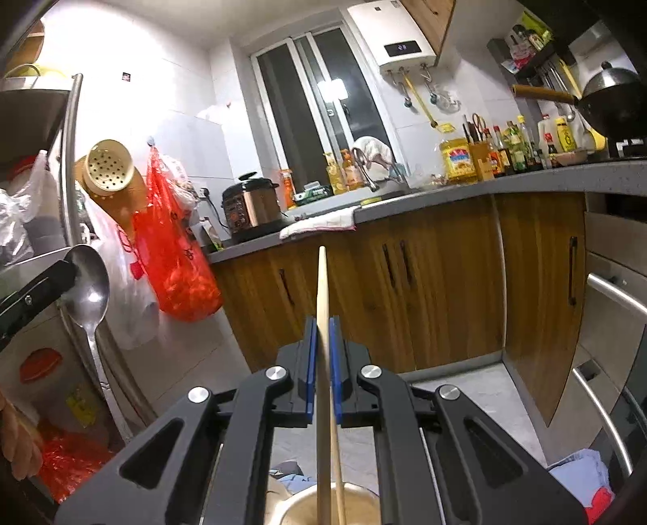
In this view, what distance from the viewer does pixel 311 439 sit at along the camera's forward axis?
2.748ft

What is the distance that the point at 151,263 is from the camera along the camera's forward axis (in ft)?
2.116

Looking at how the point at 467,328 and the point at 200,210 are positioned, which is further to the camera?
the point at 200,210

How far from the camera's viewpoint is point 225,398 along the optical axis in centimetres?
7.1

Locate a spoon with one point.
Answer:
[90,284]

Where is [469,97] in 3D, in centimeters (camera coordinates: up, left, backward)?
(91.7, -81.3, -94.3)

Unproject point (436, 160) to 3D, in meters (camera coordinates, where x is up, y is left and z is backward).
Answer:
(0.564, -0.628, -1.162)

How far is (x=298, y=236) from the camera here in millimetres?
901

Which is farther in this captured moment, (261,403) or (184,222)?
(184,222)

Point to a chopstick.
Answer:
(322,291)

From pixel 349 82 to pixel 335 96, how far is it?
0.152m

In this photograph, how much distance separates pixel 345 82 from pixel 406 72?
0.454 m

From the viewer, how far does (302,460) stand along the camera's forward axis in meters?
0.727

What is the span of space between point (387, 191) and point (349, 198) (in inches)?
9.71

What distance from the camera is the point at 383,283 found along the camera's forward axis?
0.889 metres

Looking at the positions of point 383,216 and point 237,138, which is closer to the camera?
point 383,216

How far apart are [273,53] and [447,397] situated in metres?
2.180

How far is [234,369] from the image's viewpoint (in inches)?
42.25

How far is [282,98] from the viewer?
147.6 cm
